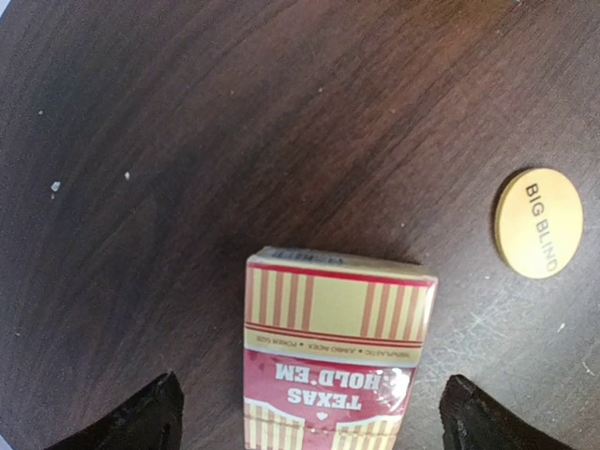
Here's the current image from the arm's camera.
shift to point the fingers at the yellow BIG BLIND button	4 inches to the right, 2 inches up
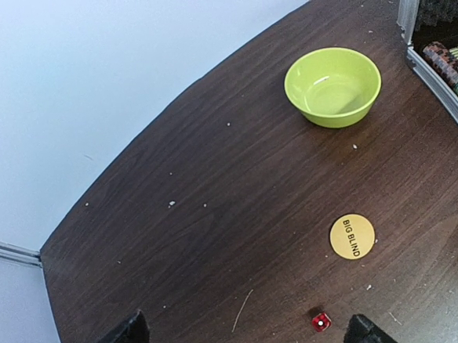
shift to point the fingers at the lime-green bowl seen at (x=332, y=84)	4 inches to the right, 4 inches up
